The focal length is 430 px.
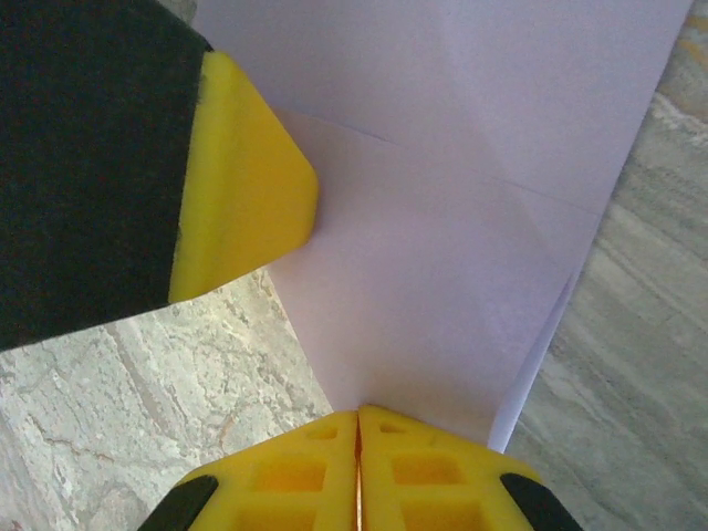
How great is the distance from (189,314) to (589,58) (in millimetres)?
106

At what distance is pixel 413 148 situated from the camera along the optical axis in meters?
0.08

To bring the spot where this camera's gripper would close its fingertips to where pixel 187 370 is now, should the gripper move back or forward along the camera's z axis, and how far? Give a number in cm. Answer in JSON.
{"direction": "forward", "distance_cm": 2.5}

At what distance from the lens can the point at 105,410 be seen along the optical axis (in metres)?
0.14

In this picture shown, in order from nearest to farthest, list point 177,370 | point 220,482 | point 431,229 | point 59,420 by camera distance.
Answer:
point 220,482
point 431,229
point 177,370
point 59,420

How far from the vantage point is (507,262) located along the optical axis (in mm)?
78

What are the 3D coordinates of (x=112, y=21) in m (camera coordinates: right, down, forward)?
(-0.029, -0.029, 0.050)

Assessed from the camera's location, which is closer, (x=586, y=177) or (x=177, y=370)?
(x=586, y=177)

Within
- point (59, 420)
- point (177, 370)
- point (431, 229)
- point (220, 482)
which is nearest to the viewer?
point (220, 482)

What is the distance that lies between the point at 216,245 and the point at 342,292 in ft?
0.12

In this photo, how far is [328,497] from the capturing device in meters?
0.06

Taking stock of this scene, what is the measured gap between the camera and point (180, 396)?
0.396 feet

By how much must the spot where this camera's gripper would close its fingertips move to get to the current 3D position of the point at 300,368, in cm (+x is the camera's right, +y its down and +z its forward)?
(-1.4, -1.1, 0.9)

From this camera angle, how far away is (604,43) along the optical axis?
69 mm

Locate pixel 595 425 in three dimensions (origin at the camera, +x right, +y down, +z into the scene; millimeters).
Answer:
(42, 28, 75)

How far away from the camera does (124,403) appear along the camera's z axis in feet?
0.43

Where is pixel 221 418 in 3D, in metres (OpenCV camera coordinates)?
(-0.036, 0.041, 0.115)

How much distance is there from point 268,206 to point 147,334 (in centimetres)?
7.4

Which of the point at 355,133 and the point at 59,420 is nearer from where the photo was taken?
the point at 355,133

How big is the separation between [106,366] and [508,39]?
0.459 feet

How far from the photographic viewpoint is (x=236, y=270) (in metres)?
0.07

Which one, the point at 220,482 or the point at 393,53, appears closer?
the point at 220,482

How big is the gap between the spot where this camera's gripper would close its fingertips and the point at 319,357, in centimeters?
1.8

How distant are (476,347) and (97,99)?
0.07 meters

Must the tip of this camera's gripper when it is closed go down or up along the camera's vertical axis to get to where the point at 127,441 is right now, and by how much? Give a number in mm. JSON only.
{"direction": "down", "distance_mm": 19}

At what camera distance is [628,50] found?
68mm

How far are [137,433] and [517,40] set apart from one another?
14.2 centimetres
